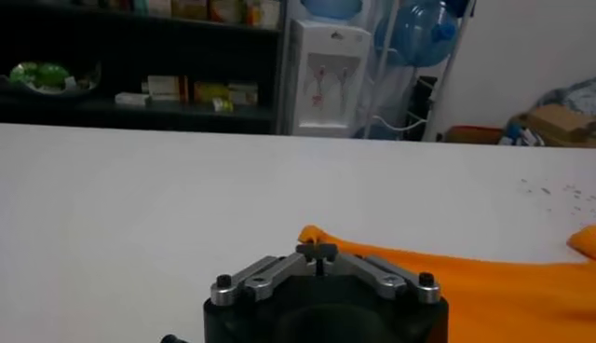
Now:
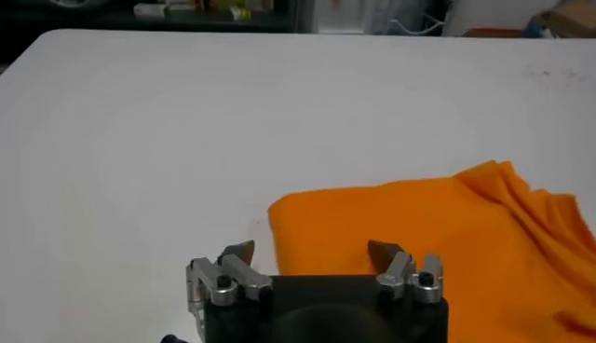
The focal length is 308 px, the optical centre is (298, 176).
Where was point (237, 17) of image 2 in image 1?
[218, 108]
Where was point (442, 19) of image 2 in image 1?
[425, 117]
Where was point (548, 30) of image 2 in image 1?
[528, 130]
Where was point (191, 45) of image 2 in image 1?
[108, 145]
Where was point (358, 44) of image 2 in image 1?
[318, 148]
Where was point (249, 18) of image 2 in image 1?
[230, 109]
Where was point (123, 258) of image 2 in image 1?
out of view
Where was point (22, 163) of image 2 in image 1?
out of view
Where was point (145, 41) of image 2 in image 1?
[51, 138]
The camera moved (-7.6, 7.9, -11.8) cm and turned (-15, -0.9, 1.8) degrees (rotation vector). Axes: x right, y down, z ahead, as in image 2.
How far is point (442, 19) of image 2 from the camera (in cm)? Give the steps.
Same point in image 1: (425, 117)
Lens distortion: small
With the camera's turn undone = (425, 117) rotated by (15, 0.9, -1.8) degrees = (439, 21)
Parallax in x = 439 - 442 = -3 px, too small to triangulate
Estimated depth ≈ 161.2 cm
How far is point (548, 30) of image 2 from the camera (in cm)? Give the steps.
Same point in image 1: (528, 130)
Lens distortion: small
With the camera's turn undone = (528, 130) rotated by (15, 0.9, -1.8) degrees = (552, 33)
Parallax in x = 552 - 548 = 4 px, too small to triangulate
Estimated depth ≈ 173.4 cm
